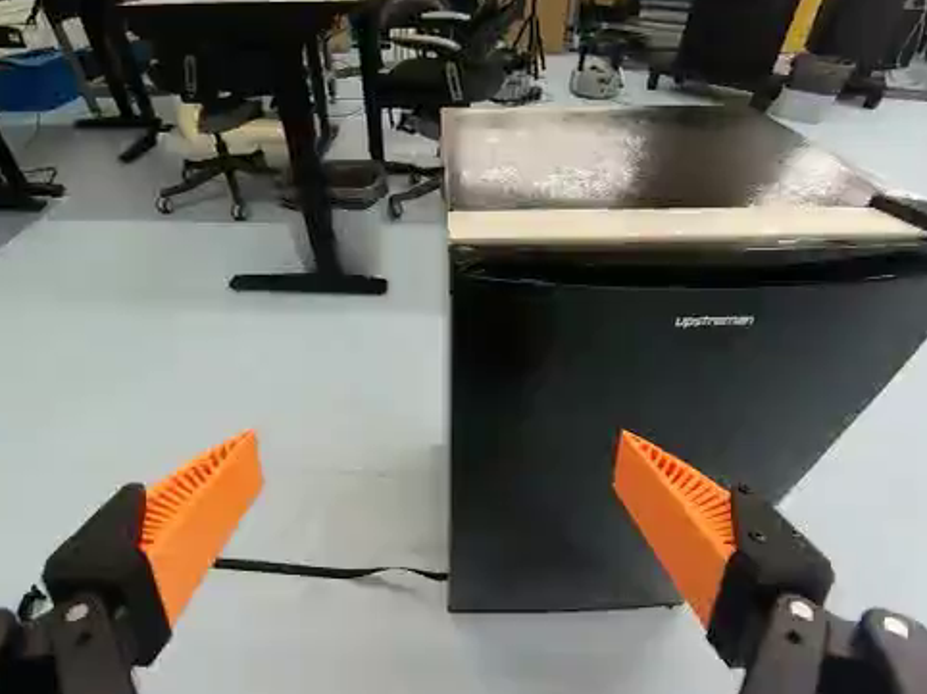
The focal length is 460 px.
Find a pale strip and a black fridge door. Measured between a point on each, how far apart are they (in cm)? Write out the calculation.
Pale strip: pixel (685, 223), depth ≈ 40.3 cm
Black fridge door: pixel (597, 456), depth ≈ 53.5 cm
Gap in the image plane ≈ 24.1 cm
Depth gap = 53.5 − 40.3 = 13.2 cm
Distance = √(gap in the image plane² + depth gap²) = √(24.1² + 13.2²) = 27.5 cm
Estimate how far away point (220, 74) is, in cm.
155.1
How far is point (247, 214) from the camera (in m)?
2.090
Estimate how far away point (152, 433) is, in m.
1.185
